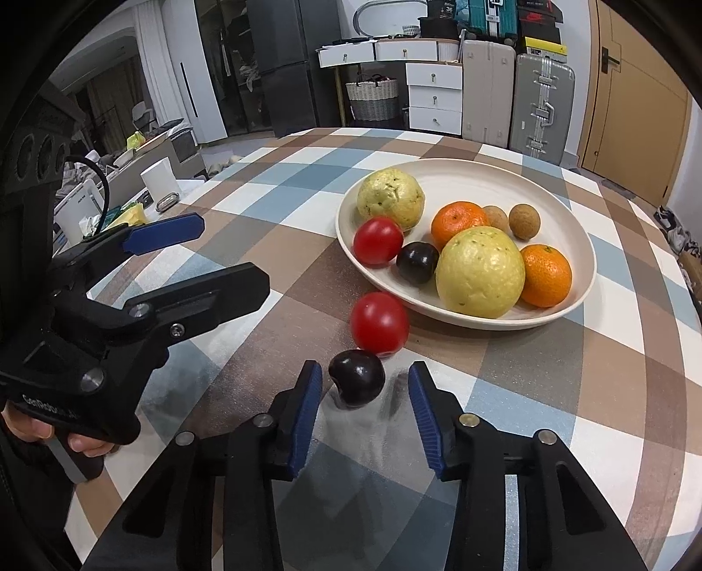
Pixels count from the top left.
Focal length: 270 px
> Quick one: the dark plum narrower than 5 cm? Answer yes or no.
yes
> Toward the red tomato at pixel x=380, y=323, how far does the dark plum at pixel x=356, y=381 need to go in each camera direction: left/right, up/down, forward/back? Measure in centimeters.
1.0 right, 2.5 up, 0.9 forward
